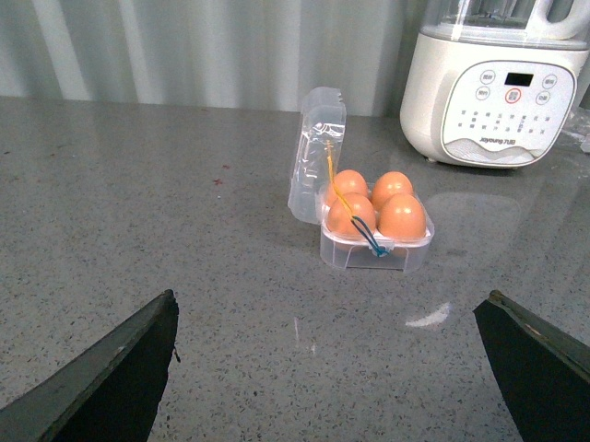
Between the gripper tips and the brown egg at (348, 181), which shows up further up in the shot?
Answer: the brown egg at (348, 181)
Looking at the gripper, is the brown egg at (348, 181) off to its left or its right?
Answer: right
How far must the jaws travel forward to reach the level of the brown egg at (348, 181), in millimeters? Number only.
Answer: 241
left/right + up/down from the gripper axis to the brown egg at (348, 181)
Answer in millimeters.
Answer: right by 42, down by 66
